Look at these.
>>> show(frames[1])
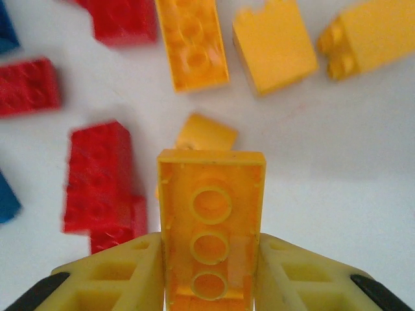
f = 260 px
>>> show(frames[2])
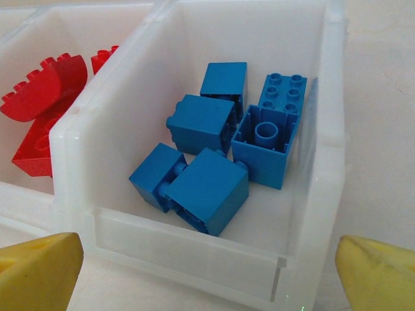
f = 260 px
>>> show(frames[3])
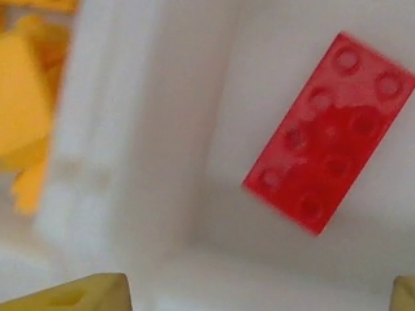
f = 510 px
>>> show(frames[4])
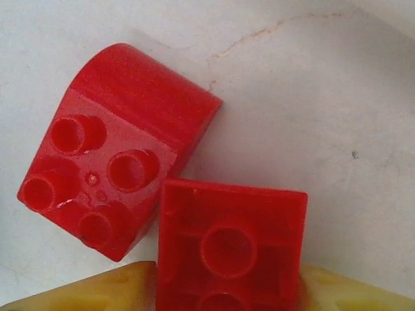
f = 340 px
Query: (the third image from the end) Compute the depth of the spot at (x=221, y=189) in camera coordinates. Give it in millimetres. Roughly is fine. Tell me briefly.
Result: Roughly 141 millimetres from the viewpoint.
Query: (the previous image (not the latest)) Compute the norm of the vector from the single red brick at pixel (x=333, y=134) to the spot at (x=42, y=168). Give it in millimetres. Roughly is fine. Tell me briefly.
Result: Close to 100 millimetres.
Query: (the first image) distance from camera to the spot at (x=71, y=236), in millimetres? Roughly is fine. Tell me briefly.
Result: I'd estimate 187 millimetres.
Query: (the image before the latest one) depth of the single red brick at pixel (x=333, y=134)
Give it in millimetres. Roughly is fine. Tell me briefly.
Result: 167 millimetres.
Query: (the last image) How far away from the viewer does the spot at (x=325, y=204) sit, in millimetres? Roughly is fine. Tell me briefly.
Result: Roughly 91 millimetres from the viewpoint.
